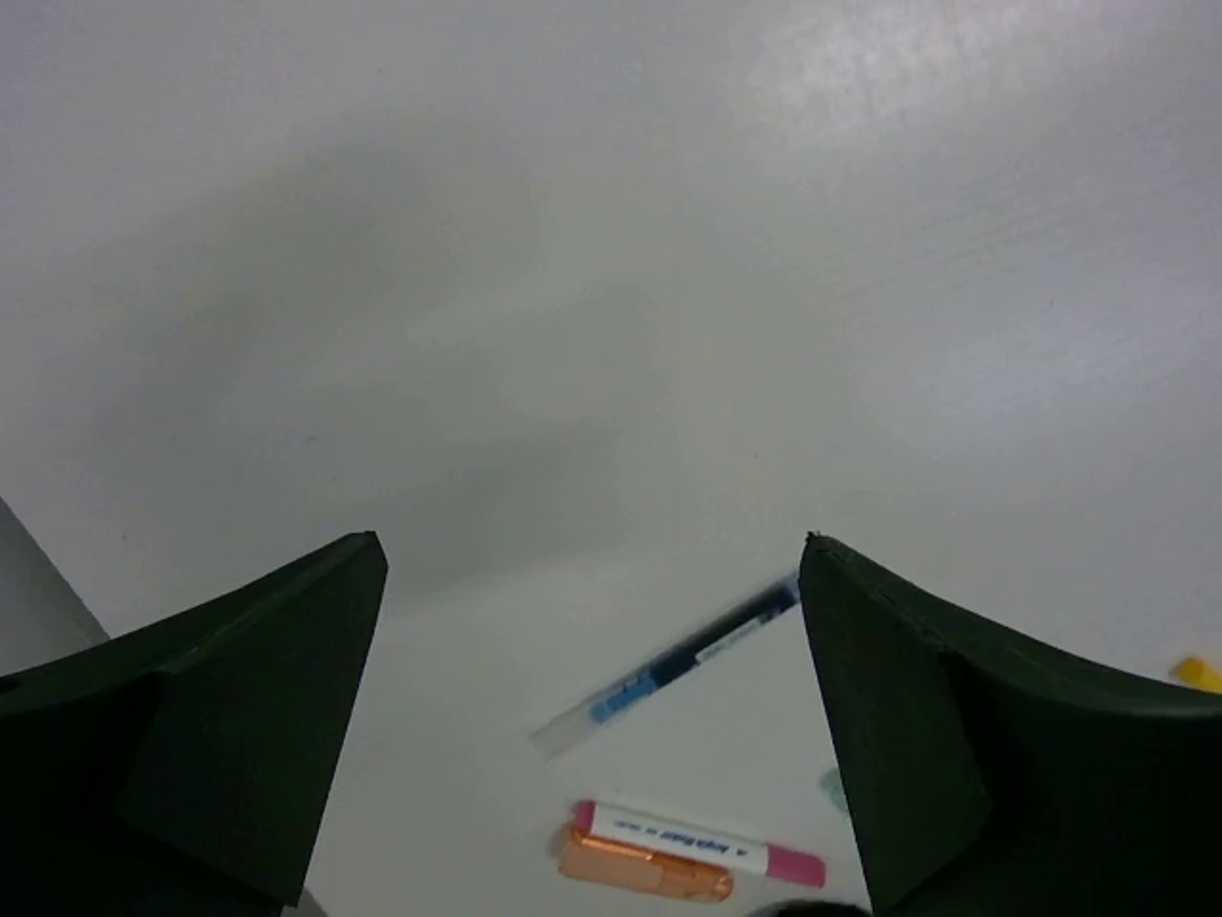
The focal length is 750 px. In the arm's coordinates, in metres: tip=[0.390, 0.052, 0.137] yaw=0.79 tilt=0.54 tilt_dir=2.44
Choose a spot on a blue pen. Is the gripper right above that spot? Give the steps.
Blue pen: pixel (596, 711)
Spot straight below the gripper: (614, 396)
Error right in the picture ≈ -0.011 m
Error up in the picture ≈ -0.143 m
Picture right, in the arm's axes = (cos(yaw), sin(yaw)) = (cos(0.79), sin(0.79)) = (0.704, 0.710)
Picture up, in the arm's axes = (-sin(yaw), cos(yaw)) = (-0.710, 0.704)
Move = error right × picture right + error up × picture up = -0.011 × (0.704, 0.710) + (-0.143) × (-0.710, 0.704) = (0.094, -0.108) m
New position = tip + move = (0.390, 0.052) + (0.094, -0.108) = (0.484, -0.056) m
Length of the move = √(0.094² + (-0.108)²) = 0.143 m
Lined up (within 0.02 m)? 0.143 ≥ 0.02, so no
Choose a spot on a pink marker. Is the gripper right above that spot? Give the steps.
Pink marker: pixel (608, 822)
Spot straight below the gripper: (614, 396)
Error right in the picture ≈ -0.007 m
Error up in the picture ≈ -0.204 m
Picture right, in the arm's axes = (cos(yaw), sin(yaw)) = (cos(0.79), sin(0.79)) = (0.704, 0.710)
Picture up, in the arm's axes = (-sin(yaw), cos(yaw)) = (-0.710, 0.704)
Move = error right × picture right + error up × picture up = -0.007 × (0.704, 0.710) + (-0.204) × (-0.710, 0.704) = (0.140, -0.149) m
New position = tip + move = (0.390, 0.052) + (0.140, -0.149) = (0.530, -0.097) m
Length of the move = √(0.140² + (-0.149)²) = 0.204 m
Lined up (within 0.02 m)? 0.204 ≥ 0.02, so no
